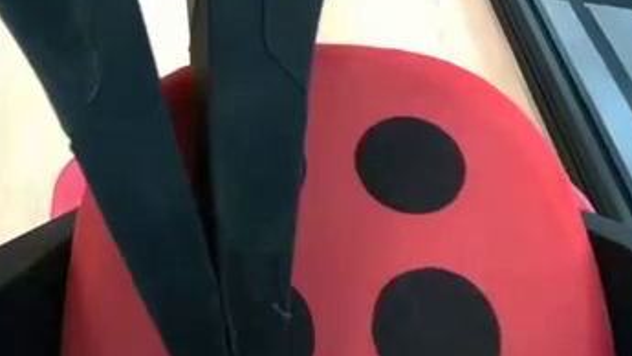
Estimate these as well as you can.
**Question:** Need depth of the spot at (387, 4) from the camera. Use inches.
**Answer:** 14.3 inches, roughly.

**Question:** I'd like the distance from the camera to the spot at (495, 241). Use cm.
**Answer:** The camera is 8.4 centimetres from the spot at (495, 241).

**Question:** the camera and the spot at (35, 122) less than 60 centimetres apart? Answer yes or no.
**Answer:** Yes.

